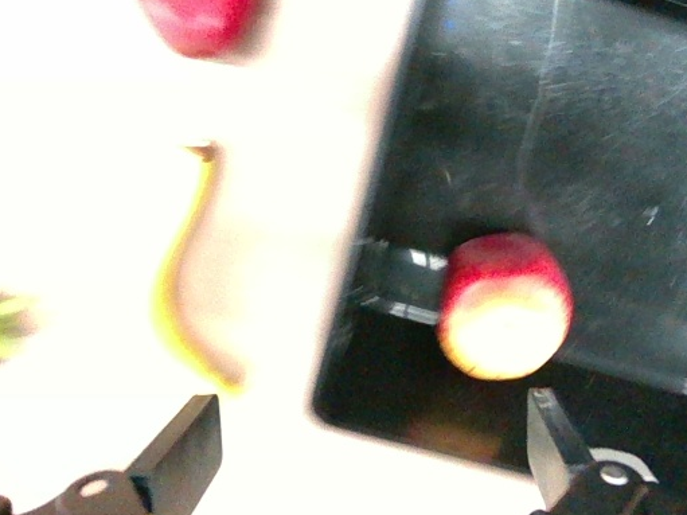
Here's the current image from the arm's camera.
(1) If you listed the objects in the order a Hebrew reader scans a line, which comes first, the banana at [171, 318] or the apple at [506, 313]?
1. the apple
2. the banana
Solution: 1.
(2) Hauling the banana at [171, 318] over to the apple at [506, 313], which side of the banana at [171, 318] is the trailing side, left or right?
1. right
2. left
Solution: 2.
